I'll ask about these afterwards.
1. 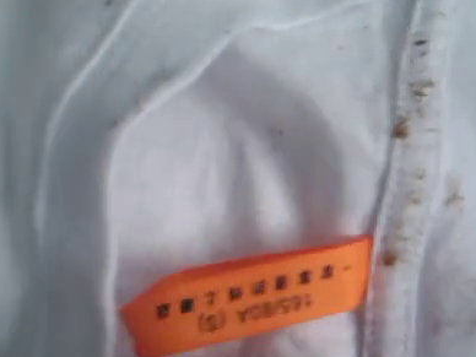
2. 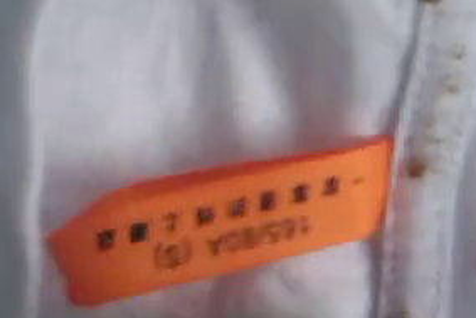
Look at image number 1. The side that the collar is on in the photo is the right.
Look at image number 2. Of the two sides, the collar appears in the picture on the right.
